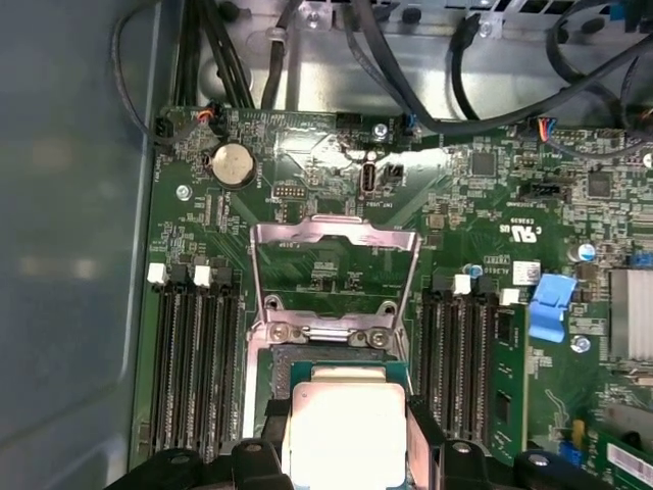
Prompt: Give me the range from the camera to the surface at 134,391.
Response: ~19.1 cm

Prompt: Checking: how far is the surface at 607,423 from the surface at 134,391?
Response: ~21.0 cm

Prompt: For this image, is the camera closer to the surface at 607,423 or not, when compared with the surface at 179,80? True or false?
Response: true

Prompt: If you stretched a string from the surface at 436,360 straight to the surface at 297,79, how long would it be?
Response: ~16.1 cm

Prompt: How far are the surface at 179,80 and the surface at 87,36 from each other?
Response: ~7.5 cm

